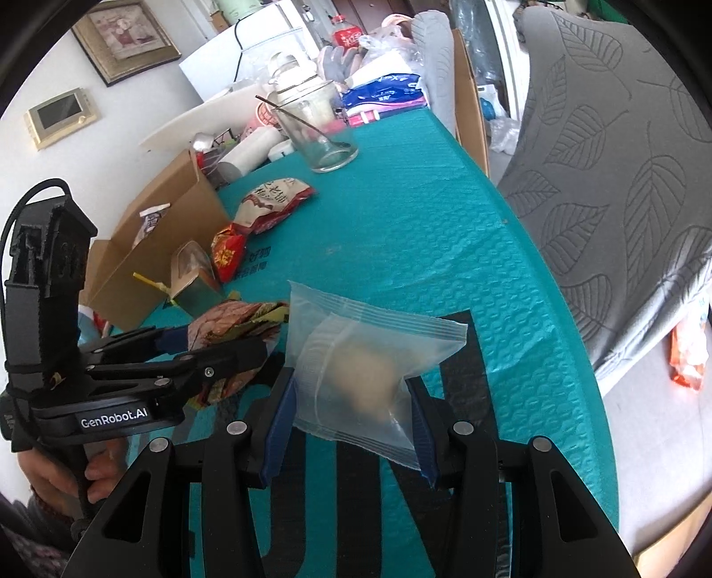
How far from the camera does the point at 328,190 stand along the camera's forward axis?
292 millimetres

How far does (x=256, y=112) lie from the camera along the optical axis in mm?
452

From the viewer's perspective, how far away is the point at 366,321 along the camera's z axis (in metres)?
0.12

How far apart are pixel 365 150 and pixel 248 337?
0.29 m

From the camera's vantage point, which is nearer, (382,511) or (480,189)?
(382,511)

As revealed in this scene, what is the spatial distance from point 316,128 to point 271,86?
1.069 feet

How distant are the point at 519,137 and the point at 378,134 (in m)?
0.27

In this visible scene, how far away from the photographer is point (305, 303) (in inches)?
5.19

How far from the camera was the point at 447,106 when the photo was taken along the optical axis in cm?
42.6

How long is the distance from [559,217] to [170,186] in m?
0.66

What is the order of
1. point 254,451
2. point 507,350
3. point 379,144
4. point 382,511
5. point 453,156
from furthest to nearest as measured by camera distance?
point 379,144 → point 453,156 → point 507,350 → point 382,511 → point 254,451

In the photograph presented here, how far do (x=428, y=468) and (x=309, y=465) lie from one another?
91 millimetres

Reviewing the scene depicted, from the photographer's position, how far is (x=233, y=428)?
73mm

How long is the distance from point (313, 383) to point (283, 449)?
0.109 feet

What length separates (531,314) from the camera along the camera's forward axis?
0.13 m

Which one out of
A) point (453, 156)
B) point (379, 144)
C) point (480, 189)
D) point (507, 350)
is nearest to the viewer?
point (507, 350)

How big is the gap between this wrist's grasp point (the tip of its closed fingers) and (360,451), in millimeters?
42

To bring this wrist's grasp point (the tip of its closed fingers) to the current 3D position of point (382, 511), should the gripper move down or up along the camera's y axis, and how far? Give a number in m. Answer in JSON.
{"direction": "down", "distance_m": 0.066}

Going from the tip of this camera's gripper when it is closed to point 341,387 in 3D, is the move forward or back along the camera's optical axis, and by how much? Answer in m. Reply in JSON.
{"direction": "back", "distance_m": 0.025}

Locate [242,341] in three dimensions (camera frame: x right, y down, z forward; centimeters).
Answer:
(-5.9, 2.0, 14.0)

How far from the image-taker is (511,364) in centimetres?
12.3

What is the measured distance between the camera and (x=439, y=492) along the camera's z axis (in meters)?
0.10

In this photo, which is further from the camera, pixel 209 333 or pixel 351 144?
pixel 351 144

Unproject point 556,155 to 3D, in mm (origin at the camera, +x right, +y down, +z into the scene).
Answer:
(297, -214, 268)

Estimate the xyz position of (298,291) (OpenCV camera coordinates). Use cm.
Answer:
(-2.6, -0.6, 13.7)

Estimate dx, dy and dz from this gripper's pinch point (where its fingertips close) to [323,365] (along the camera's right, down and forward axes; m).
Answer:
(-0.012, -0.011, -0.018)

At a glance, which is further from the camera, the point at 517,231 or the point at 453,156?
the point at 453,156
